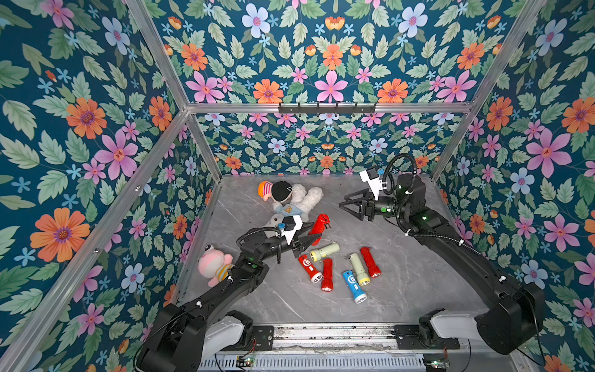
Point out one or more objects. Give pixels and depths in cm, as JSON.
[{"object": "red flashlight white logo", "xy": [316, 277], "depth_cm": 84.4}, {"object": "black hook rail", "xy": [298, 110], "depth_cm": 93.5}, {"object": "blue flashlight", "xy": [360, 297], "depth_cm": 79.6}]
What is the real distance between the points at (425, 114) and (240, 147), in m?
0.862
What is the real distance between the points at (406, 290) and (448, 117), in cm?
75.9
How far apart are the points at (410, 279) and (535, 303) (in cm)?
49.5
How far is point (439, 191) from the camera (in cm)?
121.9
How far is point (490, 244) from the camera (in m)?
0.892
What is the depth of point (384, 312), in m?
0.806
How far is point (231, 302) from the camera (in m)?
0.542
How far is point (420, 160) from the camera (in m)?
1.185
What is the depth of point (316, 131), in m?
1.059
